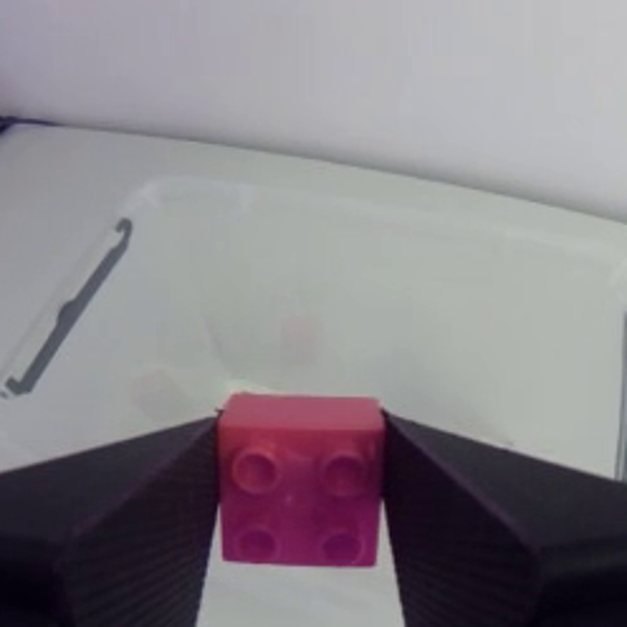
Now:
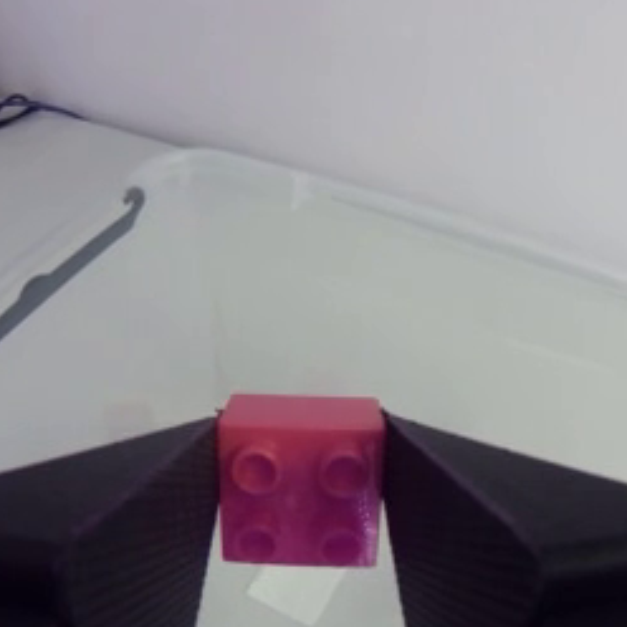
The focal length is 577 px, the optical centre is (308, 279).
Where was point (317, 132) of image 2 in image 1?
[265, 107]
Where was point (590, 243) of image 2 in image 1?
[519, 168]
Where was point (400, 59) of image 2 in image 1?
[324, 37]
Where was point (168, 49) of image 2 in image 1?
[120, 56]
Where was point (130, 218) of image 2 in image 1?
[124, 242]
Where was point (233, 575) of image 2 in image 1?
hidden
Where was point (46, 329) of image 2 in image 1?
[83, 341]
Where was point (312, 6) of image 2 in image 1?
[239, 3]
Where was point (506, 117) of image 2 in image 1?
[425, 73]
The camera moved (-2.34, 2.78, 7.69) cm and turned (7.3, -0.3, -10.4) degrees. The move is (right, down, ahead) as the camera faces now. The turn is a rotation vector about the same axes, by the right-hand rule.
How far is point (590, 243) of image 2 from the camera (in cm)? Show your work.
In image 1: (519, 168)
Lens distortion: too large to triangulate
Estimated depth ≈ 43.9 cm
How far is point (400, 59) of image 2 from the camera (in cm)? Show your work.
In image 1: (324, 37)
Lens distortion: too large to triangulate
Estimated depth ≈ 43.0 cm
